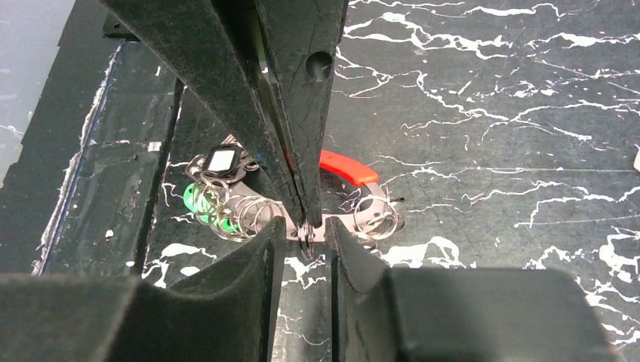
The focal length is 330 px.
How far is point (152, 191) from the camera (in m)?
0.25
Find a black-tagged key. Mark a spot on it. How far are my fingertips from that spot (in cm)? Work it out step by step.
Where the fingertips would meet: at (303, 223), depth: about 14.9 cm
Black-tagged key: at (220, 166), depth: about 22.9 cm
Ahead = object depth - fingertip depth = 22.9 - 14.9 = 8.0 cm
Right of the fingertips: about -6.2 cm
Down from the fingertips: about -3.0 cm
Distance = sqrt(ahead^2 + right^2 + down^2) = sqrt(8.0^2 + (-6.2)^2 + (-3.0)^2) = 10.6 cm
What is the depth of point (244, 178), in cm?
24.4
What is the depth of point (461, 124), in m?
0.26
